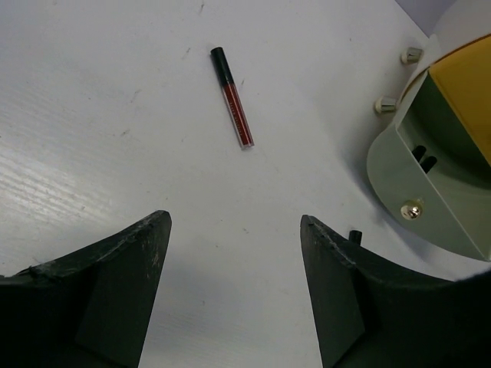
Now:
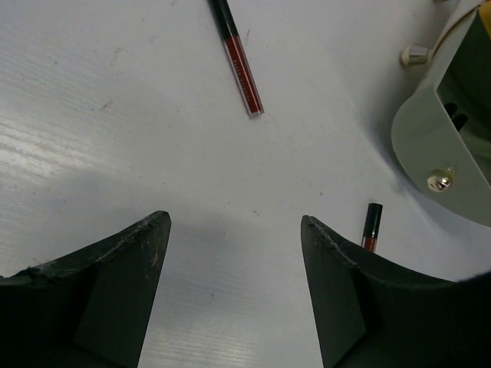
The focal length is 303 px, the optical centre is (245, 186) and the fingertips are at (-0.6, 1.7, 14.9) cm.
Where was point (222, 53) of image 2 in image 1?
[221, 97]
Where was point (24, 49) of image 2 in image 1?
[67, 87]
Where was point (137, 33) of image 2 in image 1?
[154, 79]
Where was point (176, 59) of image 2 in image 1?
[182, 100]
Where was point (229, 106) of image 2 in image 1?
[224, 139]
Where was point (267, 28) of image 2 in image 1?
[258, 79]
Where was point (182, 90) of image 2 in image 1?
[186, 125]
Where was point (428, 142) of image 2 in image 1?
[397, 175]
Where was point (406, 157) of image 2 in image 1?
[381, 189]
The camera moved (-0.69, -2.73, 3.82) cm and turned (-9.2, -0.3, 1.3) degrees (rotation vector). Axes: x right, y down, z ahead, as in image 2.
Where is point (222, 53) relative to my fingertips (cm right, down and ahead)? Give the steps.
Match in image 1: (221, 97)
Lens distortion: small
Without the rotation = (221, 97) rotated by (9.2, 0.3, -1.3) degrees = (218, 42)
Shift in y = 42 − 53 = -11 px
Pixels from centre = 42 − 186 = -144 px
Depth = (focal length × move down − pixels from centre × move ahead) ÷ shift = (303 × (-2.73) − (-144) × 3.82) ÷ (-11) = (-827.19 − (-550.08)) ÷ (-11) = -277.11 ÷ (-11) = 25.2 cm
Right of the camera = (x − centre x) × depth ÷ focal length = (222 − 245) × 25.2 ÷ 303 = -1.9 cm
Down from the camera = (y − centre y) × depth ÷ focal length = (53 − 186) × 25.2 ÷ 303 = -11.1 cm
From the fingertips = (right, down, depth) − fingertips = (-1.9, -11.1, 25.2) − (-0.6, 1.7, 14.9) = (-1.3, -12.8, 10.3) cm
Between the fingers? no
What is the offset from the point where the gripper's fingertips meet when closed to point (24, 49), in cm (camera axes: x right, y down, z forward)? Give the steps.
Match in image 1: (67, 87)
Lens distortion: small
Without the rotation = (67, 87) rotated by (9.2, 0.3, -1.3) degrees = (54, 35)
Shift in x = 54 − 24 = 30 px
Pixels from centre = 54 − 245 = -191 px
Depth = (focal length × move right − pixels from centre × move ahead) ÷ shift = (303 × (-0.69) − (-191) × 3.82) ÷ 30 = (-209.07 − (-729.62)) ÷ 30 = 520.55 ÷ 30 = 17.4 cm
Right of the camera ≈ -12.9 cm
Down from the camera ≈ -8.0 cm
From the fingertips = (right, down, depth) − fingertips = (-12.9, -8.0, 17.4) − (-0.6, 1.7, 14.9) = (-12.3, -9.7, 2.5) cm
Between the fingers? no
